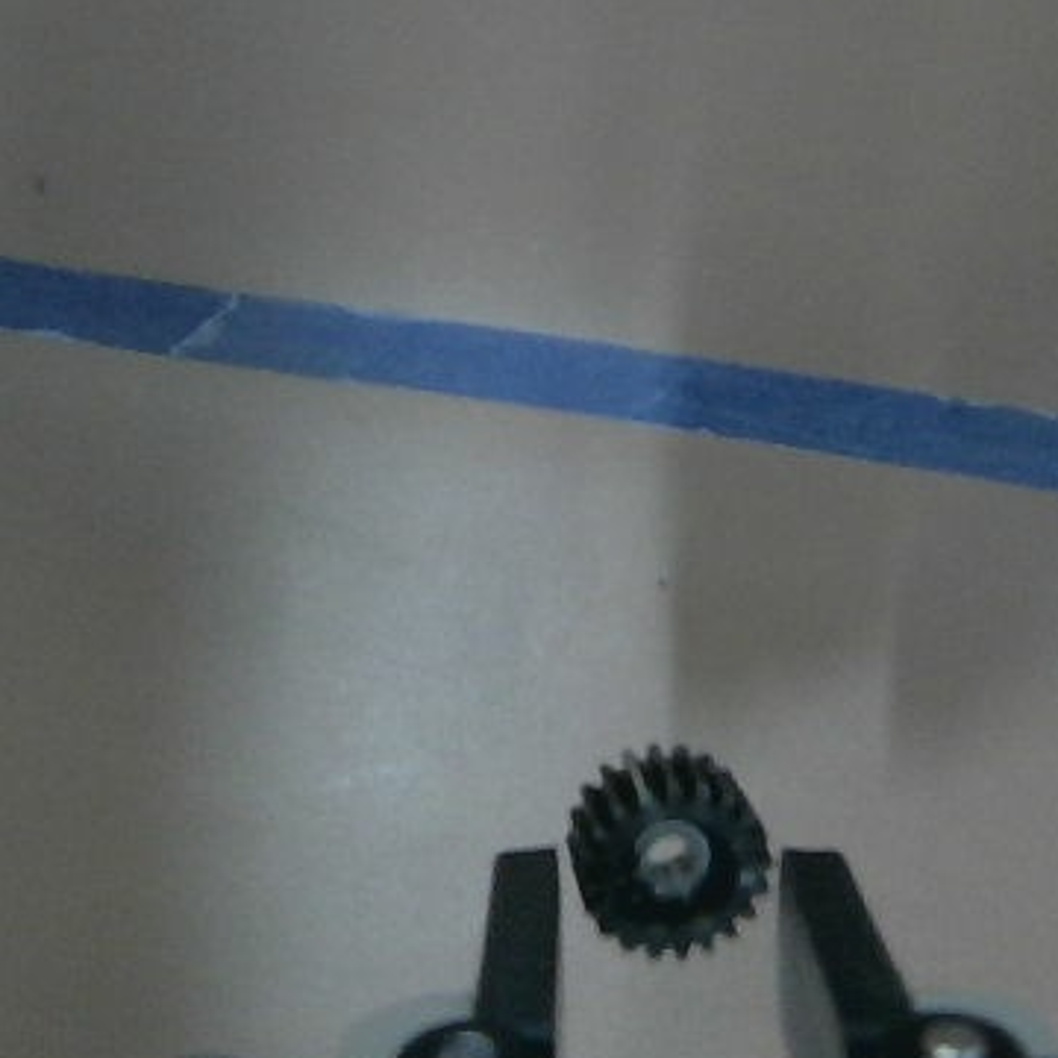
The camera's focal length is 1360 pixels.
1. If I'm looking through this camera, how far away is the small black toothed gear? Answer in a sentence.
I'd say 0.159 meters.
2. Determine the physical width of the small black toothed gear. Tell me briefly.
About 0.022 meters across.
